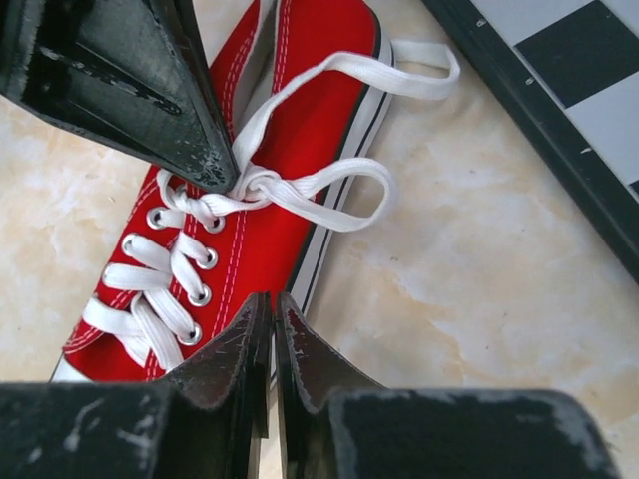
Tell me the distance between pixel (186,402) and pixel (211,47). (Unit: inches) A rough figure will do. Answer in JSON.
Answer: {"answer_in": 10}
Give me the depth of pixel (69,53). (Unit: inches) A rough figure will do. Answer in JSON.
Answer: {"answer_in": 5}
does pixel (319,30) exceed 3 inches in distance from the camera
Answer in JSON.
Answer: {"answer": true}
Give me the range from the camera to pixel (211,47). (Unit: inches) A rough figure will do. Answer in JSON.
Answer: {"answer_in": 10}
Checking: how far is pixel (610,268) from my camera right now, in inches? A rough figure will do. Answer in JSON.
Answer: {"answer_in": 7}
